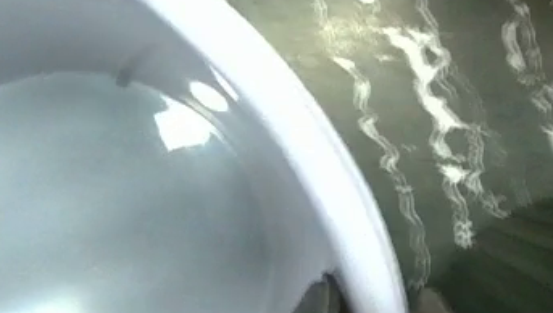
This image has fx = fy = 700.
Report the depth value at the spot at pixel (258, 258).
Approximately 22.4 cm.
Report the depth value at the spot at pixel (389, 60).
Approximately 37.4 cm.
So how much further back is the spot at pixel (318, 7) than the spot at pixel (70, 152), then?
Approximately 15.3 cm.
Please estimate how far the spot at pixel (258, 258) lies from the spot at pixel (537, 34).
Approximately 23.4 cm.
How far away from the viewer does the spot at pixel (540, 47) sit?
Approximately 37.4 cm.
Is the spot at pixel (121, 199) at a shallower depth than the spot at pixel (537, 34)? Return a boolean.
True
